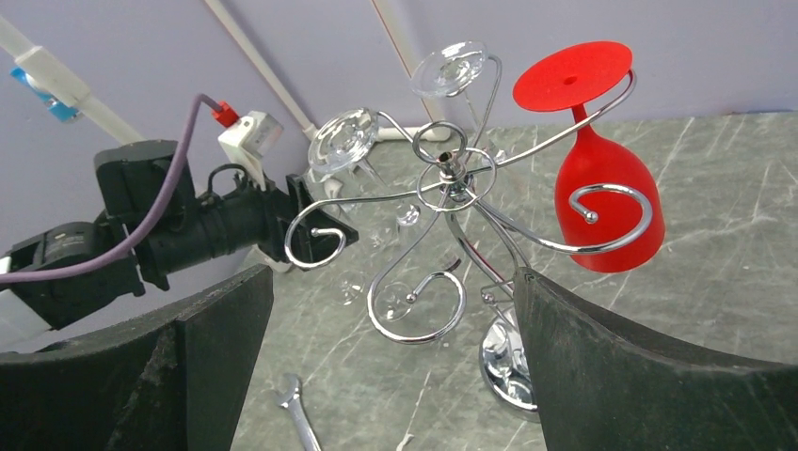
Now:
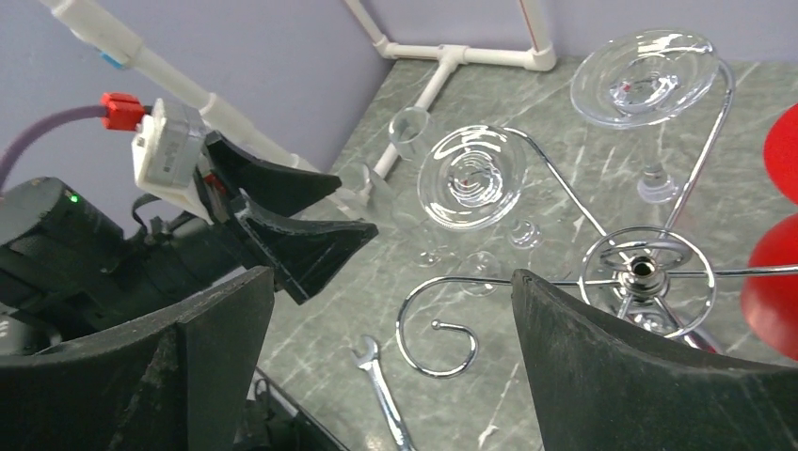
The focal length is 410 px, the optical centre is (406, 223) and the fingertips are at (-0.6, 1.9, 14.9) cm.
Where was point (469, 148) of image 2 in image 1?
[345, 124]
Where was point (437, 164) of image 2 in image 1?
[326, 139]
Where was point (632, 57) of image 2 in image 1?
[443, 59]
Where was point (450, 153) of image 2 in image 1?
[332, 130]
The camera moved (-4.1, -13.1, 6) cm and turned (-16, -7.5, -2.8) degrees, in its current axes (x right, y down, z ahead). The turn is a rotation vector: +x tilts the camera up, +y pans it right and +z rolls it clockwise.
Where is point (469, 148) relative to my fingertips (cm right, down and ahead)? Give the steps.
In image 1: (345, 124)
Lens distortion: small
With the camera's turn undone = (345, 124) rotated by (16, 7.5, 2.8) degrees = (404, -10)
Shift in y = -10 - 148 = -158 px
Pixels from centre = -10 - 223 = -233 px
Depth = (focal length · move down - pixels from centre · move ahead) / shift = (410 · (-13.1) - (-233) · 6) / (-158) = (-5371 - (-1398)) / (-158) = -3973 / (-158) = 25.1 cm
Right of the camera = (x - centre x) · depth / focal length = (469 - 406) · 25.1 / 410 = 3.9 cm
Down from the camera = (y - centre y) · depth / focal length = (148 - 223) · 25.1 / 410 = -4.6 cm
Offset = (right, down, depth) - fingertips = (3.9, -4.6, 25.1) - (-0.6, 1.9, 14.9) = (4.5, -6.5, 10.2) cm
Is that point where the fingertips would close? no
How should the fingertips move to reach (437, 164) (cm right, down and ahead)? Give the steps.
In image 1: (326, 139)
Lens distortion: small
With the camera's turn undone = (326, 139) rotated by (16, 7.5, 2.8) degrees = (383, 8)
Shift in y = 8 - 164 = -156 px
Pixels from centre = 8 - 223 = -215 px
Depth = (focal length · move down - pixels from centre · move ahead) / shift = (410 · (-13.1) - (-215) · 6) / (-156) = (-5371 - (-1290)) / (-156) = -4081 / (-156) = 26.2 cm
Right of the camera = (x - centre x) · depth / focal length = (437 - 406) · 26.2 / 410 = 2.0 cm
Down from the camera = (y - centre y) · depth / focal length = (164 - 223) · 26.2 / 410 = -3.8 cm
Offset = (right, down, depth) - fingertips = (2.0, -3.8, 26.2) - (-0.6, 1.9, 14.9) = (2.6, -5.7, 11.3) cm
Is that point where the fingertips would close? no
